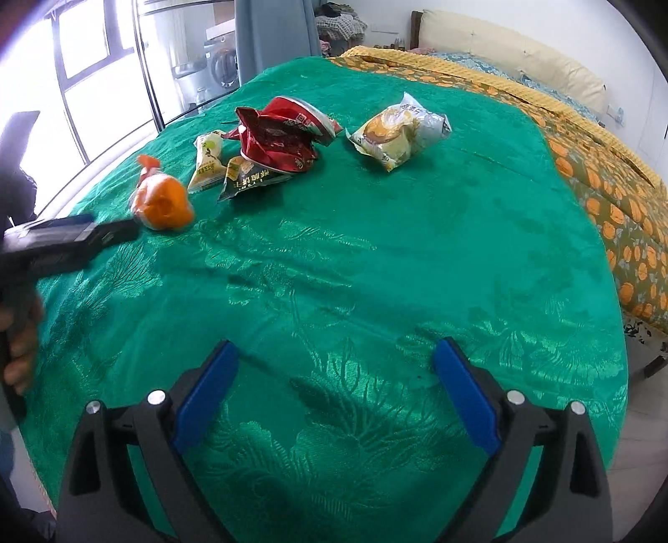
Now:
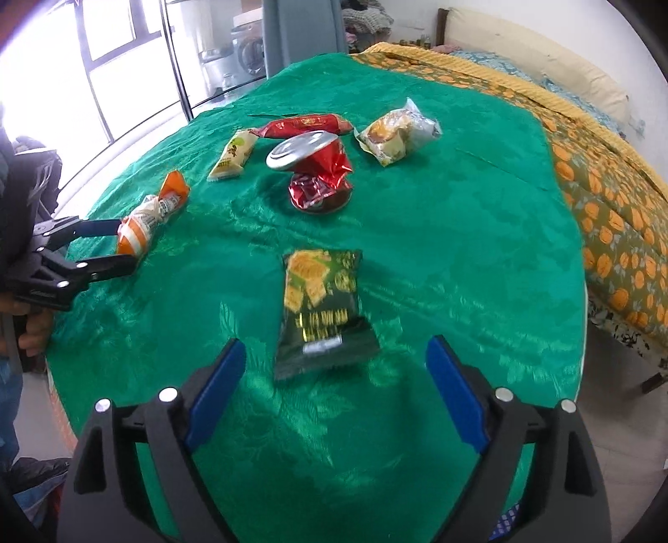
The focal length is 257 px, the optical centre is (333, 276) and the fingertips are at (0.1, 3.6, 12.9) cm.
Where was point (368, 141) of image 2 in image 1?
[365, 143]
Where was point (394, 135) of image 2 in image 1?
[398, 133]
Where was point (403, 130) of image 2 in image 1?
[408, 128]
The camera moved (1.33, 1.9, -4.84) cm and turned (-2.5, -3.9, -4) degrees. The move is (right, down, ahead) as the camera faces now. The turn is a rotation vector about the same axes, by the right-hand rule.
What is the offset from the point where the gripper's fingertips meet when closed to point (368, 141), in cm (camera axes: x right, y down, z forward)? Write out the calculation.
In image 1: (365, 143)
Lens distortion: large, but it mostly cancels out here
Corrected for the turn = (365, 143) rotated by (2.5, 3.9, 4) degrees = (394, 130)
Parallax in x = 394 - 368 = 26 px
Pixels from centre = 394 - 333 = 61 px
Depth = (focal length · move right - pixels from centre · move ahead) / parallax = (257 · 1.33 - 61 · (-4.84)) / 26 = (341.81 - (-295.24)) / 26 = 637.05 / 26 = 24.5 cm
Right of the camera ≈ 3.7 cm
Down from the camera ≈ -14.3 cm
Offset = (right, down, depth) - fingertips = (3.7, -14.3, 24.5) - (0.1, 3.6, 12.9) = (3.6, -17.9, 11.6) cm
Would the fingertips close on that exact spot? no
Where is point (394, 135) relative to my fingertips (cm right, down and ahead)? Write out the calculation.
In image 1: (398, 133)
Lens distortion: large, but it mostly cancels out here
Corrected for the turn = (398, 133) rotated by (2.5, 3.9, 4) degrees = (430, 120)
Parallax in x = 430 - 394 = 36 px
Pixels from centre = 430 - 333 = 97 px
Depth = (focal length · move right - pixels from centre · move ahead) / parallax = (257 · 1.33 - 97 · (-4.84)) / 36 = (341.81 - (-469.48)) / 36 = 811.29 / 36 = 22.5 cm
Right of the camera ≈ 6.1 cm
Down from the camera ≈ -14.1 cm
Offset = (right, down, depth) - fingertips = (6.1, -14.1, 22.5) - (0.1, 3.6, 12.9) = (6.0, -17.7, 9.6) cm
Would the fingertips close on that exact spot? no
